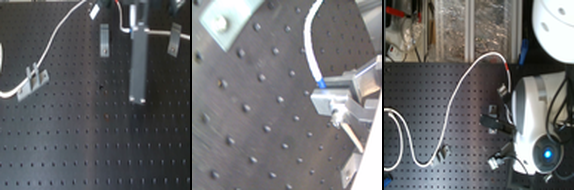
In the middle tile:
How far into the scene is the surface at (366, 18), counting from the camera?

95.7 centimeters.

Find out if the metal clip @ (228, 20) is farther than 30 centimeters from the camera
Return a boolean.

False

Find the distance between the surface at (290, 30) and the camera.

15.7 centimeters.

